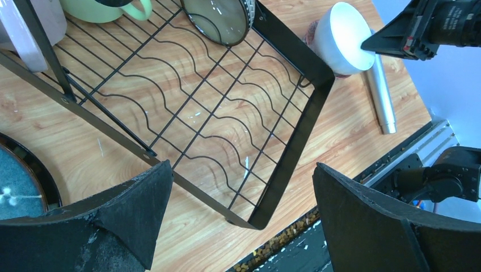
- Along the horizontal axis, is the end effector right of the dish rack at pixel [207, 106]?
- Yes.
- If a person nudged the speckled blue-grey plate at pixel [22, 195] into line with the gripper, toward which side of the image would they nudge it?
- Right.
- i need to know: does the dish rack at pixel [207, 106] go farther from the camera or closer to the camera when it's moved to the speckled blue-grey plate at pixel [22, 195]?
- Closer.
